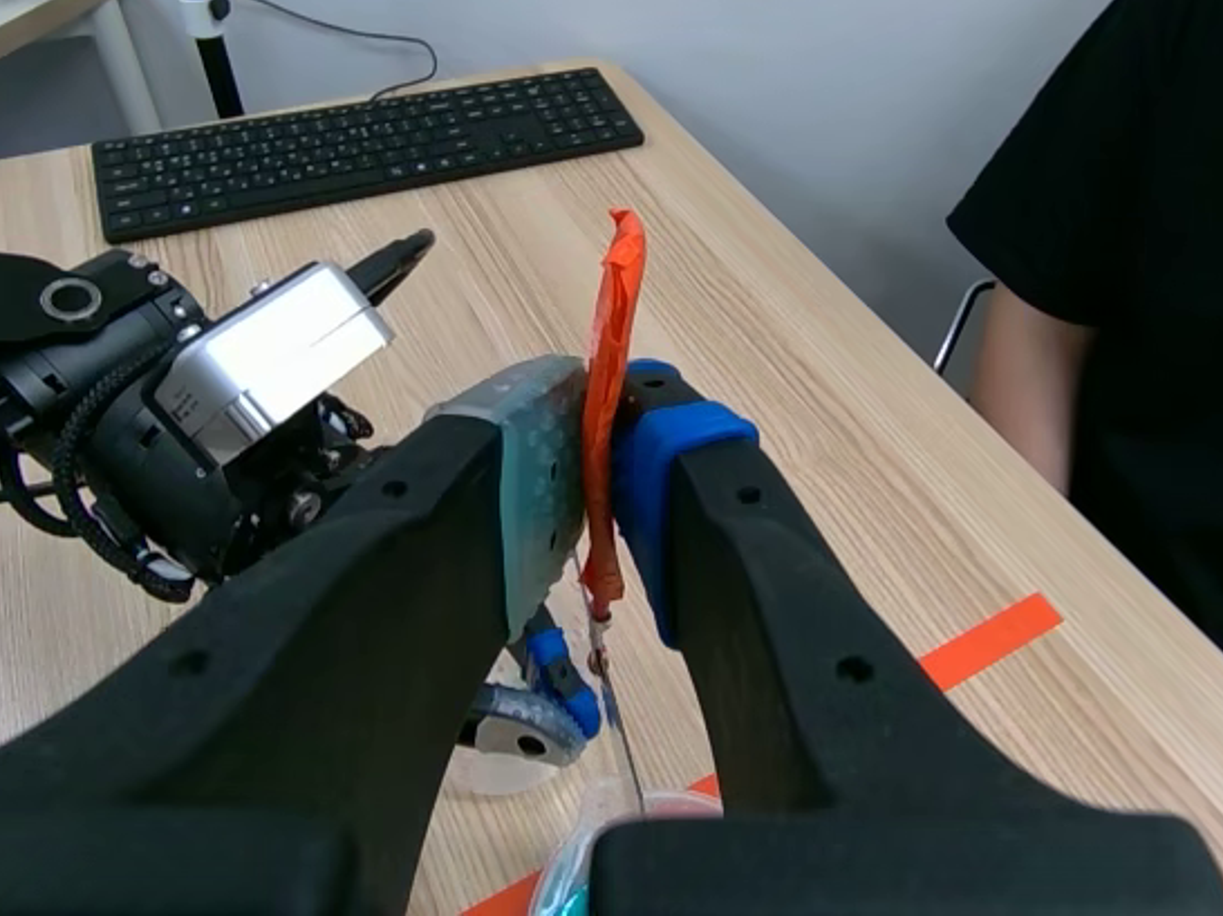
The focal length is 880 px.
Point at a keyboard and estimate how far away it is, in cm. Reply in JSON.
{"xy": [213, 175], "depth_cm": 65.3}
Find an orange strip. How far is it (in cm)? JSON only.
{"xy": [1015, 625], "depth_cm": 46.5}
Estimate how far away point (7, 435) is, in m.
0.265
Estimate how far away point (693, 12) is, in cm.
81.8
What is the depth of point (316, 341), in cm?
20.3
